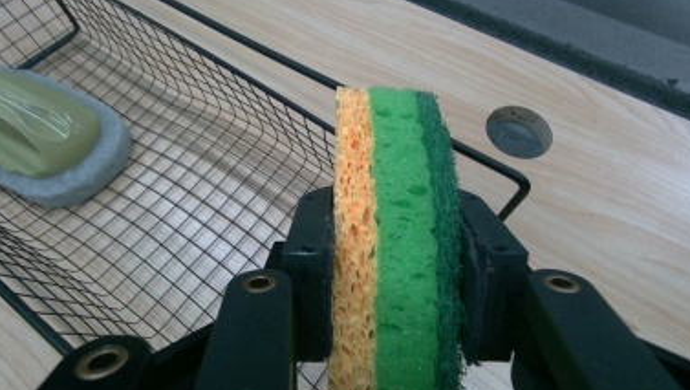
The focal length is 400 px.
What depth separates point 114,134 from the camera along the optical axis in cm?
27.0

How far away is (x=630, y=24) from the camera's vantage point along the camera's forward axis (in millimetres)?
1204

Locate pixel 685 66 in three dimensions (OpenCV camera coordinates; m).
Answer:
(0.987, -0.372, 1.119)

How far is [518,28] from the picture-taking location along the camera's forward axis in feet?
3.943

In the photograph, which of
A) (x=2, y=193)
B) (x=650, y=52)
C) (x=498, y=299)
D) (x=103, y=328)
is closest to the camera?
(x=498, y=299)

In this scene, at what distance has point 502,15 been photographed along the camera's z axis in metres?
1.228

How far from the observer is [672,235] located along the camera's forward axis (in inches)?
10.06

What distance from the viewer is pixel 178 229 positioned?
0.845ft

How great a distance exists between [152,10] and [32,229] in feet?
0.707

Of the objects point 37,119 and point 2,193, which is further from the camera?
point 2,193

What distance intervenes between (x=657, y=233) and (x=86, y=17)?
476 millimetres

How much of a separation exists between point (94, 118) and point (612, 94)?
0.387 m

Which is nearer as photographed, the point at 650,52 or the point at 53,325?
the point at 53,325

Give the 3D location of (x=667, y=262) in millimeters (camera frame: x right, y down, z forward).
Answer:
(205, 43, 247)

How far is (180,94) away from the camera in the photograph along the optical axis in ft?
1.018

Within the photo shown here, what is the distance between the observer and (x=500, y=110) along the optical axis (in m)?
0.309

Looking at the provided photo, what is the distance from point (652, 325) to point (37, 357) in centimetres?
35.2

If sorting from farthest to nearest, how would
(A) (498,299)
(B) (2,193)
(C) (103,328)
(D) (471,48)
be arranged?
(D) (471,48) > (B) (2,193) > (C) (103,328) > (A) (498,299)

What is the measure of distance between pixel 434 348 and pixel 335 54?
30.3 cm

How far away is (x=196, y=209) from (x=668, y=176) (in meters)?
0.331

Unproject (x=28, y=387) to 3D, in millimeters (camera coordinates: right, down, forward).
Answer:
(-170, 103, 217)

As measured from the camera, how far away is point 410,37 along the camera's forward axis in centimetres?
34.2
